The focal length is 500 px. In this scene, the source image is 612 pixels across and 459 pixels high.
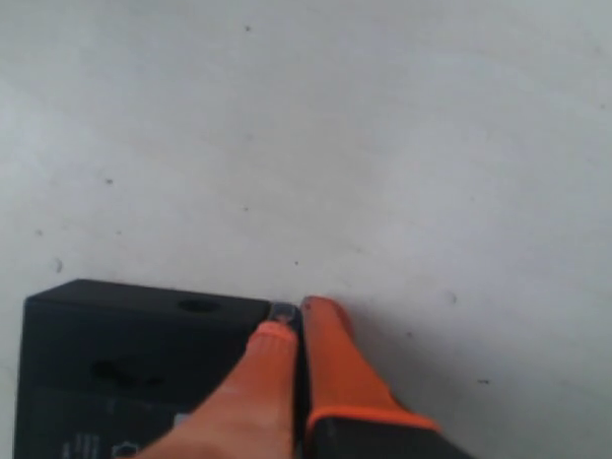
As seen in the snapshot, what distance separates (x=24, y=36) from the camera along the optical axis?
13.0cm

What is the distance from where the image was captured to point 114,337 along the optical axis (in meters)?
0.11

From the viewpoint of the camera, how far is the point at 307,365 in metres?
0.10

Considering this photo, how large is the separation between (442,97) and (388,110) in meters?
0.01

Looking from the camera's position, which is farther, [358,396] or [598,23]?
[598,23]

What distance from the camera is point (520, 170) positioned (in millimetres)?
122

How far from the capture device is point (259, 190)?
0.13 m

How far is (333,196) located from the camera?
12.6cm

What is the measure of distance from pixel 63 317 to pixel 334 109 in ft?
0.26

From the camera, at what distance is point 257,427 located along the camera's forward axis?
2.73 inches

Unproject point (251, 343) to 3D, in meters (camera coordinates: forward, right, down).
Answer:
(0.096, -0.010, 0.022)

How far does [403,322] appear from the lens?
0.418 feet

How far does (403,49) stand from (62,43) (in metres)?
0.09

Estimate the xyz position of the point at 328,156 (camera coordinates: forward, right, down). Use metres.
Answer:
(0.126, 0.006, -0.018)

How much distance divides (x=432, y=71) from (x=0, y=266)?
12.4 centimetres

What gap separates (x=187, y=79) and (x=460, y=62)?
6.9 centimetres

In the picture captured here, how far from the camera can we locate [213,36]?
0.414ft

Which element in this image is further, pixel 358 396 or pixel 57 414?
pixel 57 414

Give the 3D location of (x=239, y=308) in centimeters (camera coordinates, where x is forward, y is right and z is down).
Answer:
(12.0, -1.6, 1.9)

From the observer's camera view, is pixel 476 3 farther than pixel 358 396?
Yes

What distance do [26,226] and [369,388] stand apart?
0.10 metres
